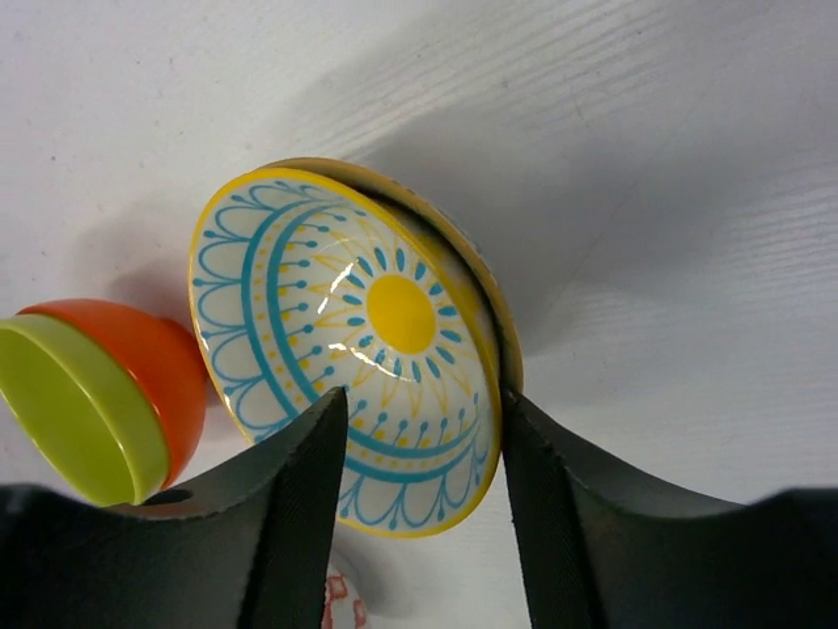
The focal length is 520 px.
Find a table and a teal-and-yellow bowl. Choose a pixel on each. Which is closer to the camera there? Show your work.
Table: at (655, 197), depth ≈ 15.8 cm
Teal-and-yellow bowl: at (380, 316), depth ≈ 19.3 cm
Compare the depths: 15.8 < 19.3
Closer: table
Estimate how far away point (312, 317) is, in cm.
19.7
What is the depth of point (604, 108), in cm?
15.3
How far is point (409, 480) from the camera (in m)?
0.18
